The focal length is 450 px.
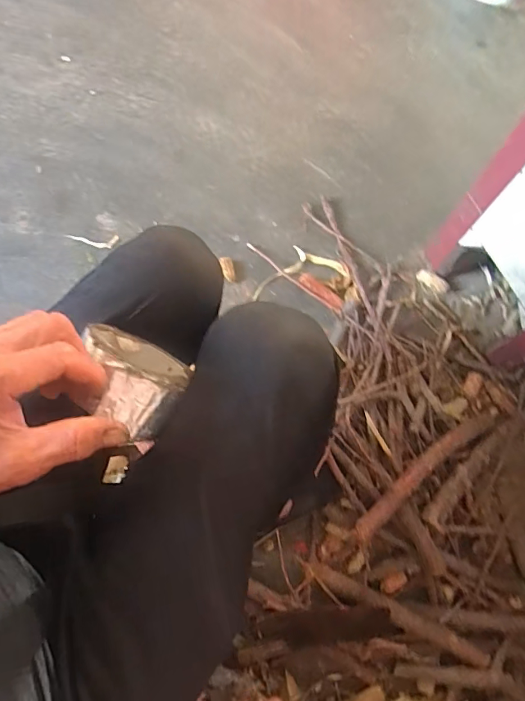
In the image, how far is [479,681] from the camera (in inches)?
27.30

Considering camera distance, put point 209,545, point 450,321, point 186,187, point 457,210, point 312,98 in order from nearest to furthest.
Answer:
point 209,545 → point 457,210 → point 450,321 → point 186,187 → point 312,98

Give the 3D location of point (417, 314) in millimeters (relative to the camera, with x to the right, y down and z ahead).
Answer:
(330, -76, 951)

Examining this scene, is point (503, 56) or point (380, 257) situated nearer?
point (380, 257)

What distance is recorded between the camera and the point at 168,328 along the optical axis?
17.56 inches

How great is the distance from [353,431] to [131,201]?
0.70 meters

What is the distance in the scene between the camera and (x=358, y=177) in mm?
1055

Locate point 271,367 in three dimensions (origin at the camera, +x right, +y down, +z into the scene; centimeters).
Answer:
(0.7, 1.3, 36.0)

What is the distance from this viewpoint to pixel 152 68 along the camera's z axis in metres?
1.12

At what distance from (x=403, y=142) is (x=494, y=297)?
427 mm

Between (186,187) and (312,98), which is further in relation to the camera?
(312,98)

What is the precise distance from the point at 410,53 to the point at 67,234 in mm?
987

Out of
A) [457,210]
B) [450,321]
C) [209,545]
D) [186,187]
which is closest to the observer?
[209,545]

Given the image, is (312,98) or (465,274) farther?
(312,98)

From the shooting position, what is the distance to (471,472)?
2.619ft

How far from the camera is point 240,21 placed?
1.25m

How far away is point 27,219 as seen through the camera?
99.9cm

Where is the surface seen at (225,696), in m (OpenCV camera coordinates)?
(-0.056, 0.529, 0.685)

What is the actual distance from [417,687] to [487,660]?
0.12 m

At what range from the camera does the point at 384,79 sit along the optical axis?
1135 millimetres

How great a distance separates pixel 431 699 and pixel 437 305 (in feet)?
2.32

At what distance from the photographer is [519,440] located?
87.2 cm

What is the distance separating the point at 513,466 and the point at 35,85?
1.40 metres
